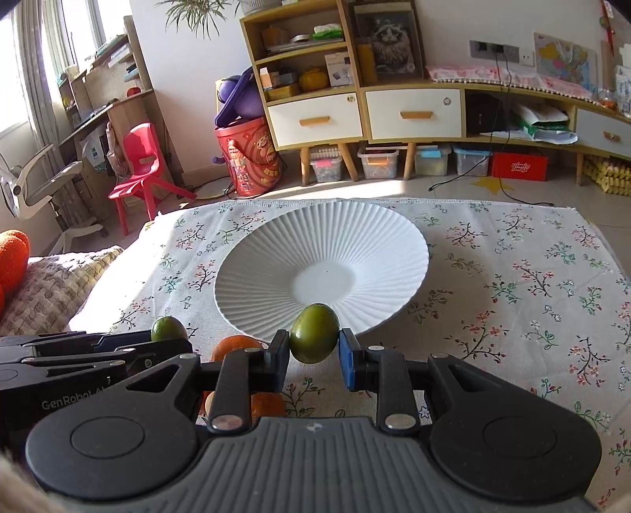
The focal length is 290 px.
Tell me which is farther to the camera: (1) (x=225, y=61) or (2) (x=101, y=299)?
(1) (x=225, y=61)

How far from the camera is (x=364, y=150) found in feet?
3.762

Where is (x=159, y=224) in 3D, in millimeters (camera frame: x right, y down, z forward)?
(-288, -82, 493)

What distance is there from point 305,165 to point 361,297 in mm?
1071

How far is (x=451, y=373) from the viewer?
0.246ft

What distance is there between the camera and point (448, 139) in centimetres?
96.4

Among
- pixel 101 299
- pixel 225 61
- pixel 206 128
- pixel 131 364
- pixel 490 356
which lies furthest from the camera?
pixel 206 128

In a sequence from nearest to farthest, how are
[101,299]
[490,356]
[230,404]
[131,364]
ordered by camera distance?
[230,404] → [131,364] → [490,356] → [101,299]

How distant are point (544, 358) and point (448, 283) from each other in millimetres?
126

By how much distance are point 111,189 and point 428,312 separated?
214.0 cm

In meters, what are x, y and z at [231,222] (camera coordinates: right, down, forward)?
(-0.127, -0.071, 0.441)

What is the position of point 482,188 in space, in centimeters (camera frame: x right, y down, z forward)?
(67.4, -31.6, 100.1)

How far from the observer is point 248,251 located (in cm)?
32.9

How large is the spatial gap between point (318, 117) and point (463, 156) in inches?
24.31

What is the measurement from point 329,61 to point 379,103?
11.96 inches

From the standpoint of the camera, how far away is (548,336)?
199 millimetres

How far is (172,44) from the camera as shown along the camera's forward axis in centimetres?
109.2

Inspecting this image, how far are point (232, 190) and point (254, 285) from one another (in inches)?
48.23

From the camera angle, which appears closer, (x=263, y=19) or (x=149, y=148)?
(x=263, y=19)

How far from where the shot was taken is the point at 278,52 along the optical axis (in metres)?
0.924

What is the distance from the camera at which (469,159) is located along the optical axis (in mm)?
1037

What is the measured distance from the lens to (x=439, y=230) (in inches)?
13.68

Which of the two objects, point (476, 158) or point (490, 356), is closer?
point (490, 356)
